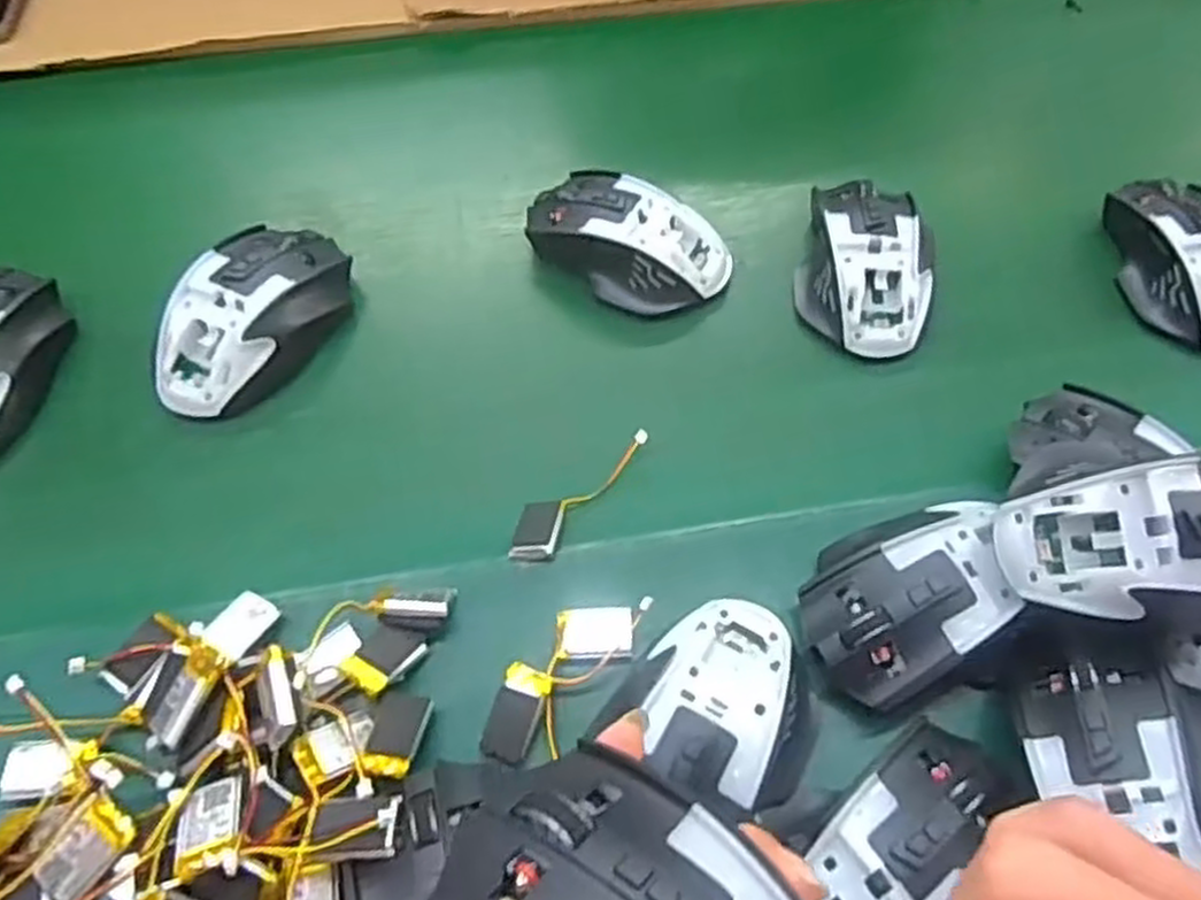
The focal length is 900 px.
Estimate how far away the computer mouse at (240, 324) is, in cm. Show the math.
Endpoints: (325, 236), (166, 411)
Actual span: about 12.1 cm
Apparent span = sqrt((325 - 166)^2 + (411 - 236)^2) = 236 px
Distance from the camera = focal length * actual span / apparent span = 900 * 12.1 / 236 = 46.1 cm
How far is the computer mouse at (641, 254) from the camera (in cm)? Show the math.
Endpoints: (541, 192), (716, 300)
Actual span: about 11.3 cm
Apparent span = sqrt((716 - 541)^2 + (300 - 192)^2) = 206 px
Distance from the camera = focal length * actual span / apparent span = 900 * 11.3 / 206 = 49.4 cm
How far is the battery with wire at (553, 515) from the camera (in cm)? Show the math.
Endpoints: (638, 429), (524, 563)
Actual span: about 8.2 cm
Apparent span = sqrt((638 - 524)^2 + (563 - 429)^2) = 176 px
Distance from the camera = focal length * actual span / apparent span = 900 * 8.2 / 176 = 41.9 cm
